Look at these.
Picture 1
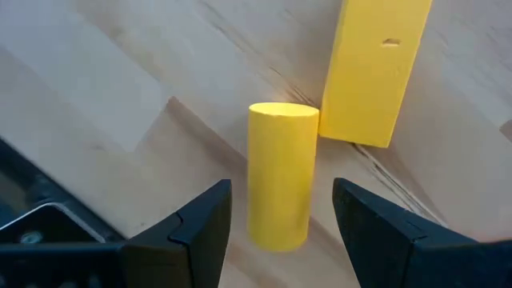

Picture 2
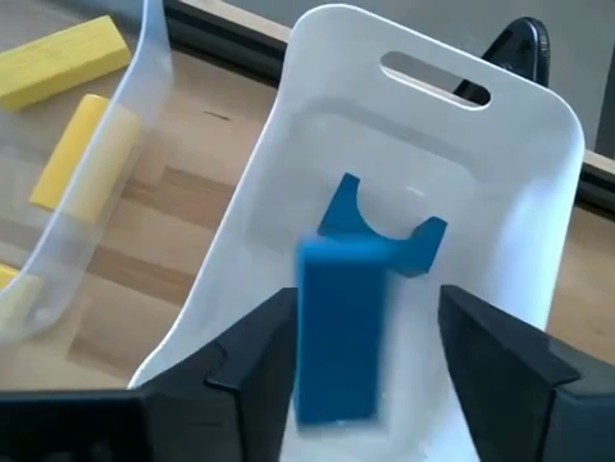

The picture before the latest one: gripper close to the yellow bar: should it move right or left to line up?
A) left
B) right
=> B
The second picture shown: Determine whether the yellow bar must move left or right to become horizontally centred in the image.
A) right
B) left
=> A
